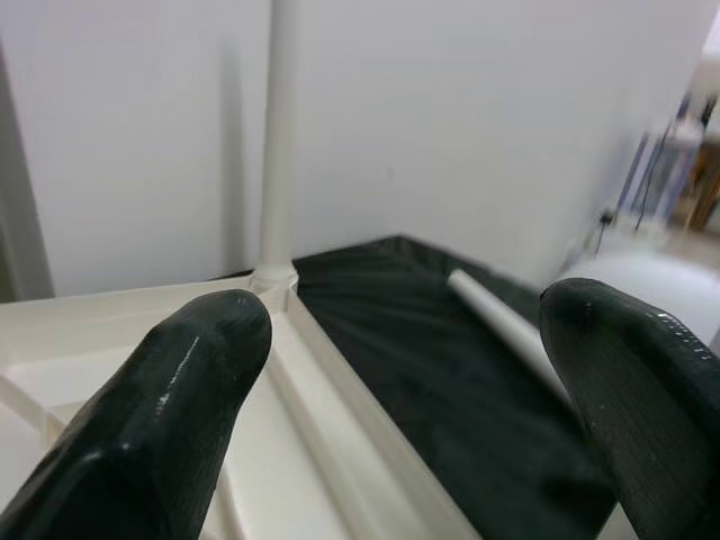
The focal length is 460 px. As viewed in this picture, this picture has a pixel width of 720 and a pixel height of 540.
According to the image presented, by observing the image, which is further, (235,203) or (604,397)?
(235,203)

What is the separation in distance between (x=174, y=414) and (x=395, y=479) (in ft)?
1.037

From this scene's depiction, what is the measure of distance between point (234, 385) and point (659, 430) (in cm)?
6.8

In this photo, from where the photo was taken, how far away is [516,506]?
339mm

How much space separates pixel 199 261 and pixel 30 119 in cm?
21.3

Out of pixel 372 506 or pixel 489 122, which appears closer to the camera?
pixel 372 506

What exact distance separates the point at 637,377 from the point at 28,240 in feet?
1.636

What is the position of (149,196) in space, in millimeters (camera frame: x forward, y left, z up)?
(479, 224, 77)

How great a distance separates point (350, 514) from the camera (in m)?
0.307

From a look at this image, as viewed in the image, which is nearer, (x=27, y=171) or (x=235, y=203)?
(x=27, y=171)

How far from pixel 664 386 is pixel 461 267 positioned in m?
0.705

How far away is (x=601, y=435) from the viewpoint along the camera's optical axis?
0.266 feet

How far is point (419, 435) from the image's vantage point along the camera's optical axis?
0.397 meters

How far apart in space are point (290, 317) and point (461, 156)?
489mm

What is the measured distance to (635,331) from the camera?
0.073 m

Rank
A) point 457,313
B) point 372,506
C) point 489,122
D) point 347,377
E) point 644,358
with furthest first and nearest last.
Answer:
1. point 489,122
2. point 457,313
3. point 347,377
4. point 372,506
5. point 644,358

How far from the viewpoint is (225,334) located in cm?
8.0

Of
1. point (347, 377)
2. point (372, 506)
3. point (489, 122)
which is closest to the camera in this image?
point (372, 506)

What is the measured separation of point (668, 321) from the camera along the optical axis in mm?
72

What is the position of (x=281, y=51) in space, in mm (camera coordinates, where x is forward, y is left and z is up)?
(422, 75, 202)

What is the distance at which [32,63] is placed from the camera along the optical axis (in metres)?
0.381

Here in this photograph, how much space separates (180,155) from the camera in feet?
1.597

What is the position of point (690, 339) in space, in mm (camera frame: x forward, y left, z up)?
(68, -49, -10)
